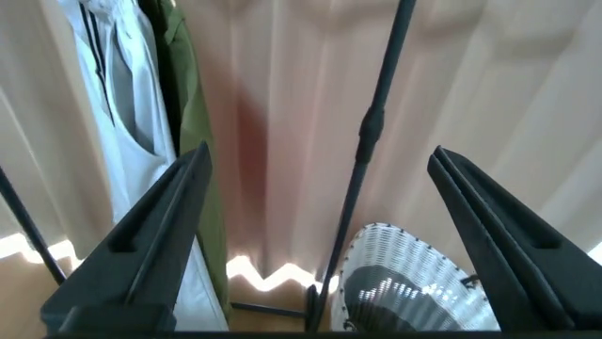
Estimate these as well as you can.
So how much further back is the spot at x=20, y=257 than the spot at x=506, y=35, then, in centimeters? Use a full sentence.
Subtracting the depth of the spot at x=506, y=35 from that of the spot at x=20, y=257 gives 43.3 cm.

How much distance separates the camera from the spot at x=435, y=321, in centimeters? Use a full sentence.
The z-distance from the camera to the spot at x=435, y=321 is 87.1 cm.

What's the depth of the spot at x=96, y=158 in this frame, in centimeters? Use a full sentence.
Seen from the camera, the spot at x=96, y=158 lies at a depth of 79.0 cm.

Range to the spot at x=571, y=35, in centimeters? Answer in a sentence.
The distance from the camera to the spot at x=571, y=35 comes out to 58.9 cm.

